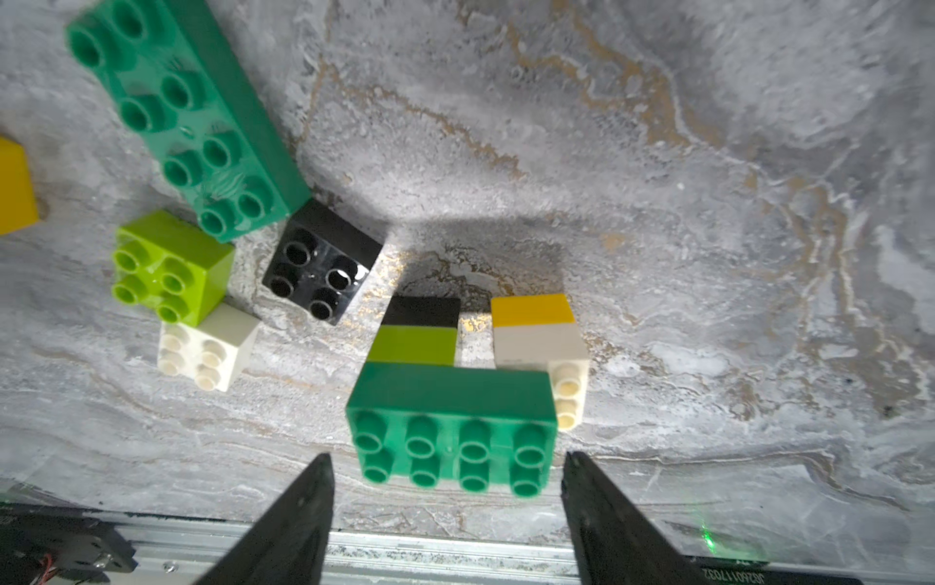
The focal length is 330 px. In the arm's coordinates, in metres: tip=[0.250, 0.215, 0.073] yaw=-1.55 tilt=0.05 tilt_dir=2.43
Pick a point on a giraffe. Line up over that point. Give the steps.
Giraffe: pixel (449, 404)
Going straight down, the gripper lands at: (456, 450)
Error right in the image ≈ -0.003 m
Error up in the image ≈ 0.013 m
Image right, in the arm's axes = (cos(yaw), sin(yaw)) = (cos(-1.55), sin(-1.55)) = (0.021, -1.000)
Image up, in the arm's axes = (-sin(yaw), cos(yaw)) = (1.000, 0.021)
Move = error right * image right + error up * image up = -0.003 * (0.021, -1.000) + 0.013 * (1.000, 0.021) = (0.013, 0.003) m
New position = tip + move = (0.250, 0.215) + (0.013, 0.003) = (0.263, 0.218) m
Length of the move = sqrt(0.013^2 + 0.003^2) = 0.013 m
Lined up already (within 0.02 m)? 0.013 < 0.02, so yes
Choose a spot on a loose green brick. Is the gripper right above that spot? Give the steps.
Loose green brick: pixel (188, 117)
Going straight down, the gripper lands at: (456, 450)
Error right in the image ≈ -0.084 m
Error up in the image ≈ 0.083 m
Image right, in the arm's axes = (cos(yaw), sin(yaw)) = (cos(-1.55), sin(-1.55)) = (0.021, -1.000)
Image up, in the arm's axes = (-sin(yaw), cos(yaw)) = (1.000, 0.021)
Move = error right * image right + error up * image up = -0.084 * (0.021, -1.000) + 0.083 * (1.000, 0.021) = (0.081, 0.086) m
New position = tip + move = (0.250, 0.215) + (0.081, 0.086) = (0.331, 0.301) m
Length of the move = sqrt(0.081^2 + 0.086^2) = 0.118 m
Lined up (within 0.02 m)? 0.118 >= 0.02, so no
